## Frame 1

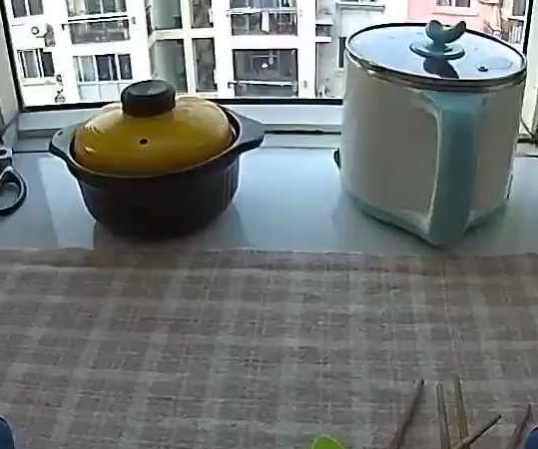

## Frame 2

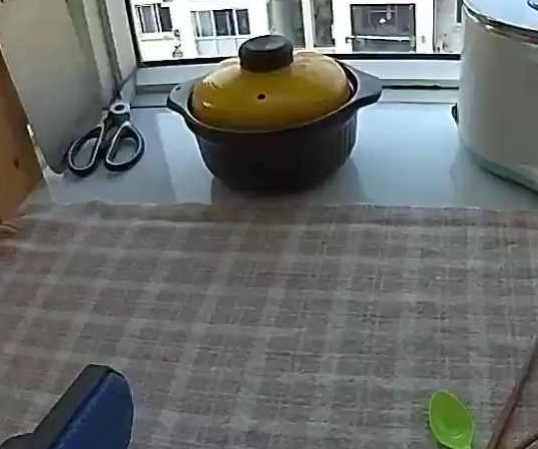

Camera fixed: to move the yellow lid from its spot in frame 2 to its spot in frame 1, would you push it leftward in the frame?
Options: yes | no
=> yes
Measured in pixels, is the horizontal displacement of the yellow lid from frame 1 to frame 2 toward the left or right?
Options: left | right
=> right
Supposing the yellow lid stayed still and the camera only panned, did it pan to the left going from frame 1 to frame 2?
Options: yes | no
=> yes
